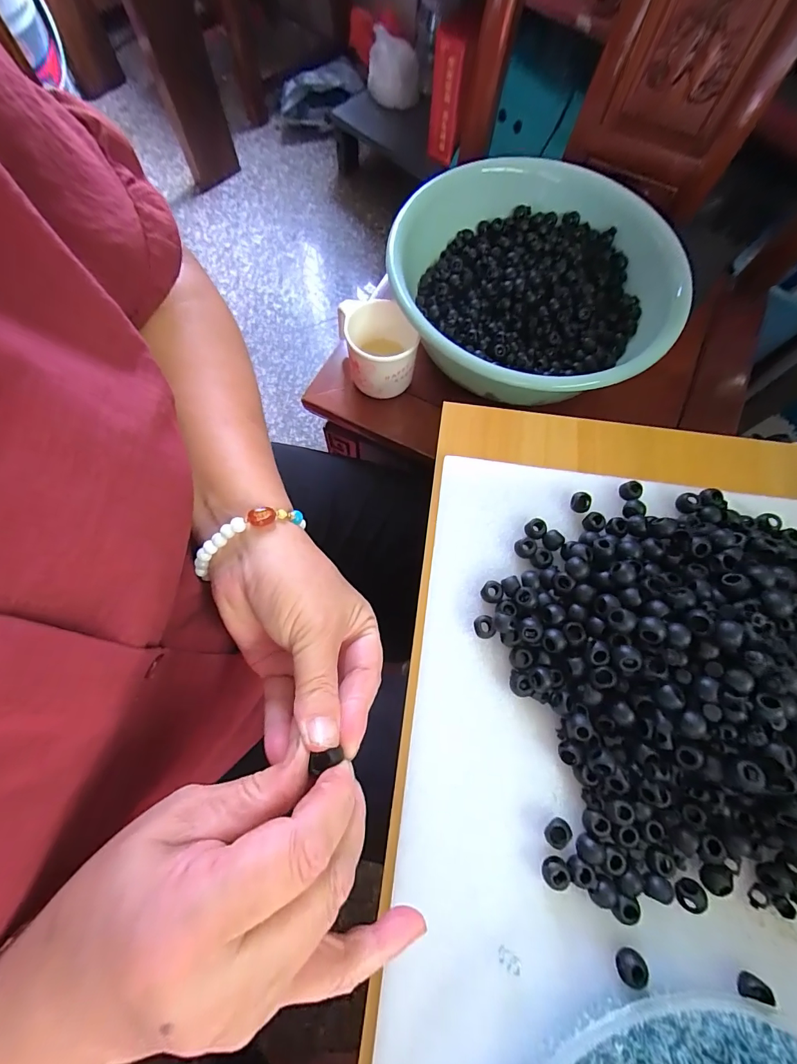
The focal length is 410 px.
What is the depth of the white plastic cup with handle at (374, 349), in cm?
44.6
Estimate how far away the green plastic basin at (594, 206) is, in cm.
45.2
